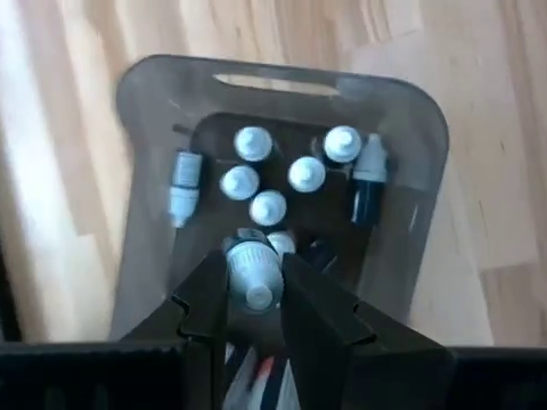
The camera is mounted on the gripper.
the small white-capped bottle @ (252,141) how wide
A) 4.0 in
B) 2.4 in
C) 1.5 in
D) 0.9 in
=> D)
